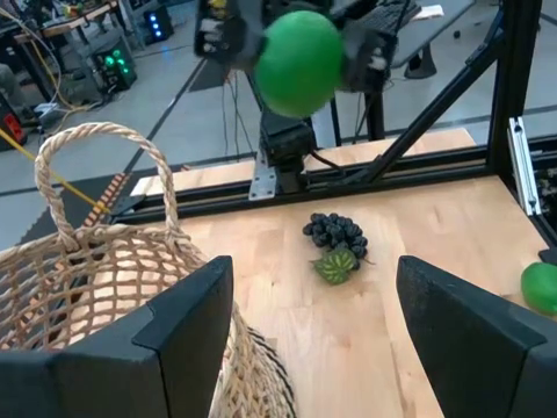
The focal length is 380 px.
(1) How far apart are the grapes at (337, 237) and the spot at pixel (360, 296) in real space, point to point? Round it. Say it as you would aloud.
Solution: four inches
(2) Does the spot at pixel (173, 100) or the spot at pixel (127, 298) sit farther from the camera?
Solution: the spot at pixel (173, 100)
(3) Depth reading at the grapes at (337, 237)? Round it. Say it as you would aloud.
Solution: twenty-two inches
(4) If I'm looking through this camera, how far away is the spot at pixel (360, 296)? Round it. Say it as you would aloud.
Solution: twenty inches
